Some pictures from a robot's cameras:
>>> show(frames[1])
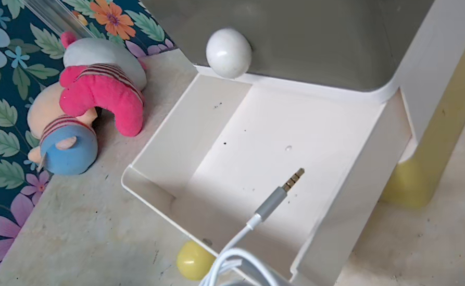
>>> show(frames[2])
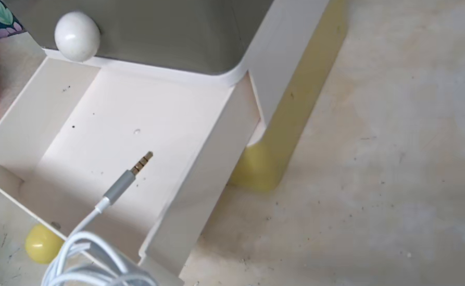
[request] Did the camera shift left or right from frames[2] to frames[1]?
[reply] Left.
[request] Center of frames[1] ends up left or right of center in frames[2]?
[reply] Left.
